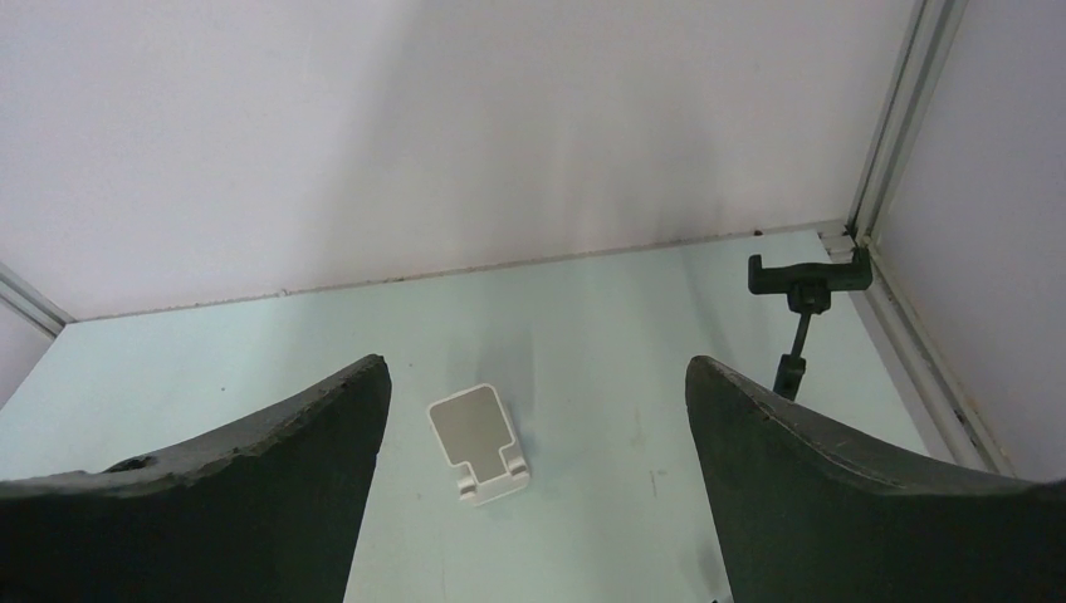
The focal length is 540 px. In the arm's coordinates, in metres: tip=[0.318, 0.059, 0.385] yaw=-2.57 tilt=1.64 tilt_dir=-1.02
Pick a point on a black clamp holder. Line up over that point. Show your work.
Black clamp holder: at (805, 282)
Going straight down, the gripper lands: below the picture
Offset right in the picture ≈ 0.152 m
Offset up in the picture ≈ 0.171 m
Picture right, in the arm's axes = (cos(yaw), sin(yaw)) = (cos(-2.57), sin(-2.57)) = (-0.841, -0.541)
Picture up, in the arm's axes = (-sin(yaw), cos(yaw)) = (0.541, -0.841)
Move = offset right × picture right + offset up × picture up = 0.152 × (-0.841, -0.541) + 0.171 × (0.541, -0.841) = (-0.035, -0.226) m
Target = tip + move = (0.318, 0.059) + (-0.035, -0.226) = (0.283, -0.167) m
Distance to move = √((-0.035)² + (-0.226)²) = 0.229 m
Lined up already (within 0.02 m)? 0.229 ≥ 0.02, so no
